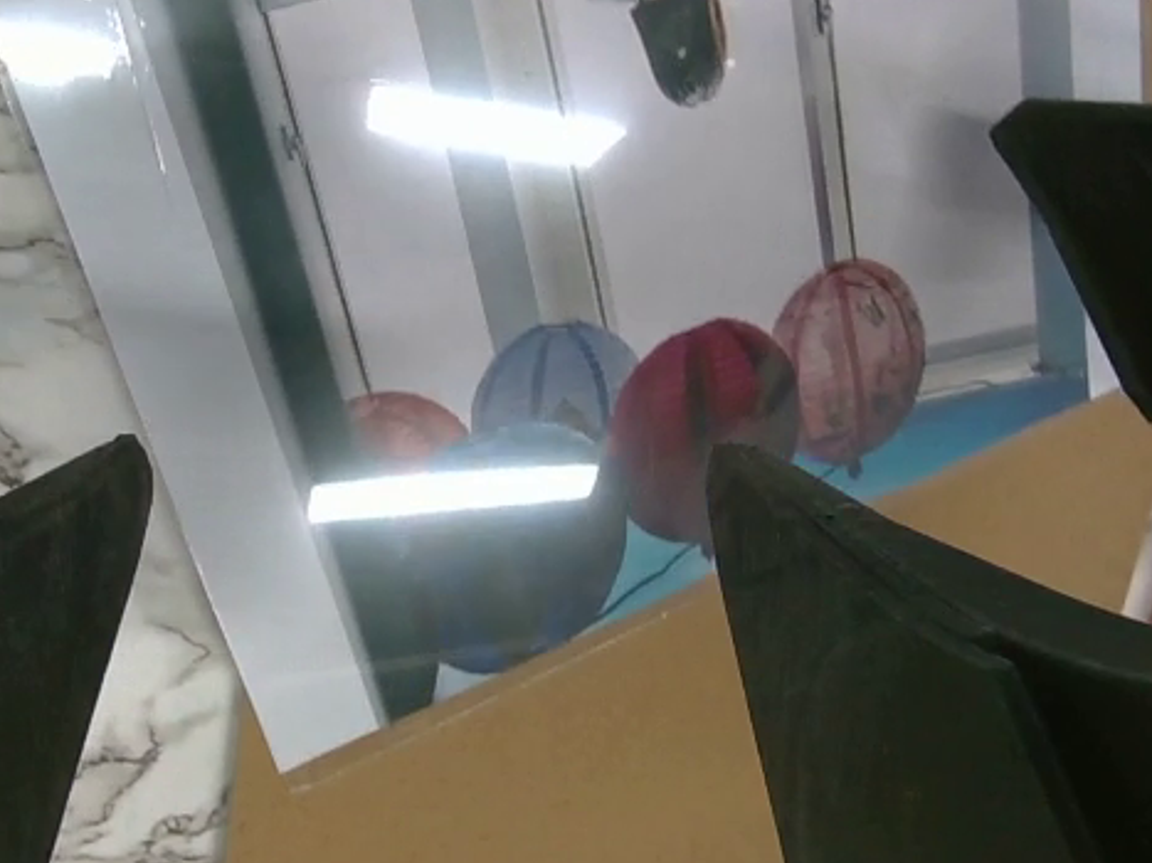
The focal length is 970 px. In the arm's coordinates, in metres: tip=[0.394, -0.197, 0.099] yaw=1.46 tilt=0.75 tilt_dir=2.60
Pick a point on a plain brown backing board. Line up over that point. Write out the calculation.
Plain brown backing board: at (593, 792)
Where the gripper would land: (322, 364)
Offset right in the image ~ 0.073 m
Offset up in the image ~ -0.132 m
Image right, in the arm's axes = (cos(yaw), sin(yaw)) = (cos(1.46), sin(1.46)) = (0.111, 0.994)
Image up, in the arm's axes = (-sin(yaw), cos(yaw)) = (-0.994, 0.111)
Move = offset right * image right + offset up * image up = 0.073 * (0.111, 0.994) + (-0.132) * (-0.994, 0.111) = (0.139, 0.058) m
New position = tip + move = (0.394, -0.197) + (0.139, 0.058) = (0.533, -0.139) m
Length of the move = sqrt(0.139**2 + 0.058**2) = 0.151 m
Already lined up (within 0.02 m)? 0.151 >= 0.02, so no
